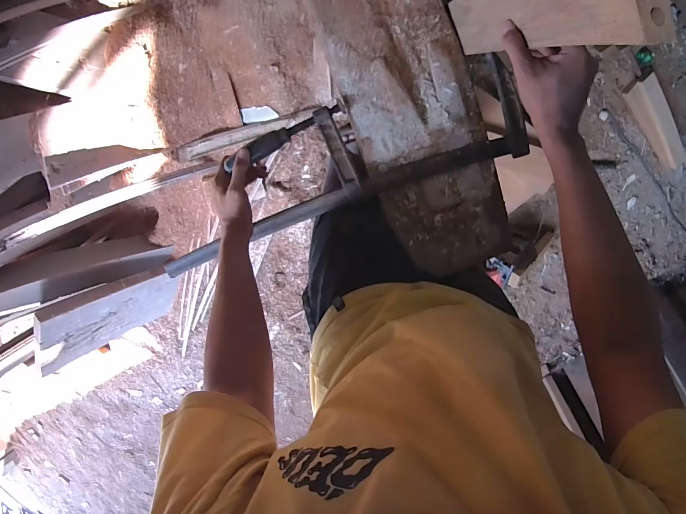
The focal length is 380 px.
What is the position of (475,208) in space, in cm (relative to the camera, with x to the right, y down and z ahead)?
(22.7, -8.5, 62.0)

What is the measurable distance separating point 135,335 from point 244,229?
1262mm

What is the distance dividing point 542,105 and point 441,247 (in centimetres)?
36.6

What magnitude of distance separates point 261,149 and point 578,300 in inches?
19.18

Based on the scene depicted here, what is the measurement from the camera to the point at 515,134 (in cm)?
51.5

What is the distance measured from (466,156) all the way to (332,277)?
0.924ft

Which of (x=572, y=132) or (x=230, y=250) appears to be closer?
(x=572, y=132)

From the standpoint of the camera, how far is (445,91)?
0.519 metres

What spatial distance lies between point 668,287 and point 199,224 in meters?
2.192

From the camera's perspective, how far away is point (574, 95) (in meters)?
0.300

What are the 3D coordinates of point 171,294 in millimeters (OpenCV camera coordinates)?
(-683, 141, 1383)

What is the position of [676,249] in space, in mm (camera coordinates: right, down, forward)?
(1694, -51, 1383)

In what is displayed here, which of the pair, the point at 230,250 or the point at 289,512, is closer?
the point at 289,512

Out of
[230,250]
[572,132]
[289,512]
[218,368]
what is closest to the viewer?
[289,512]

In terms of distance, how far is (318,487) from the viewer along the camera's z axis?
218 mm

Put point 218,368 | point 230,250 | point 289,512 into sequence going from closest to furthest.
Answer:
point 289,512, point 218,368, point 230,250

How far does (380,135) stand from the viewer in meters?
0.562

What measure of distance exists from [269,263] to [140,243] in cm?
47.8

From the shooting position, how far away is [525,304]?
1.503 meters

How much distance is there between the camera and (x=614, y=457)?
22.3cm

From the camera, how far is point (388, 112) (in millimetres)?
545

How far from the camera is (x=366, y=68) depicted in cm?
52.0

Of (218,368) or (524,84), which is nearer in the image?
(524,84)
